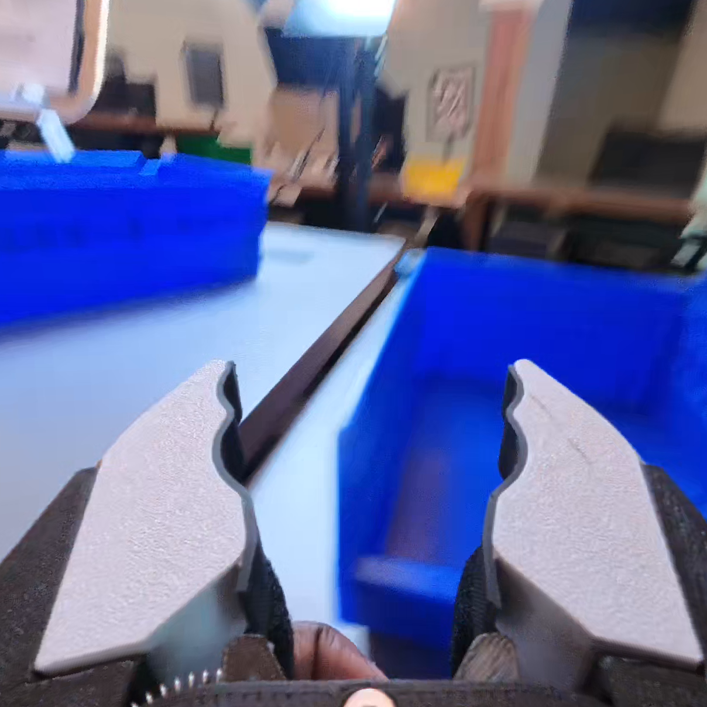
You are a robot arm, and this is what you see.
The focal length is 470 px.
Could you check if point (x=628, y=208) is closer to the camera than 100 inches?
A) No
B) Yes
B)

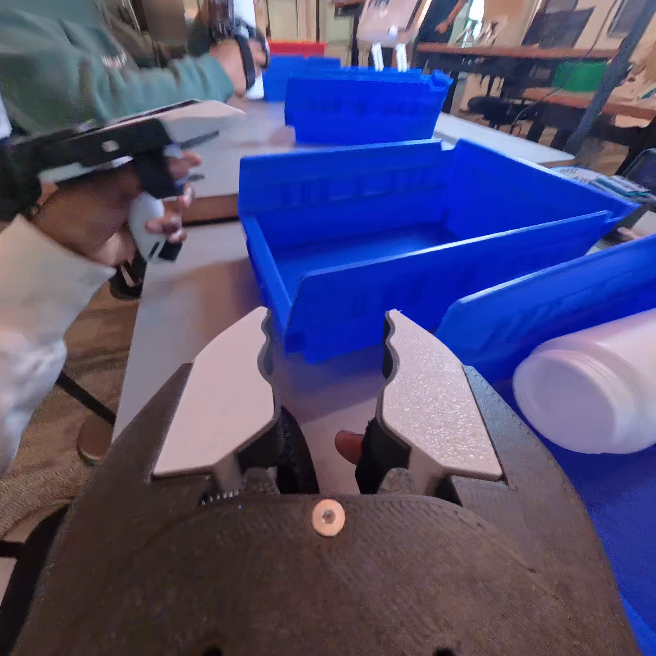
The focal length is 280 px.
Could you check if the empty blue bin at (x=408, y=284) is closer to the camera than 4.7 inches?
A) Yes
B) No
B)

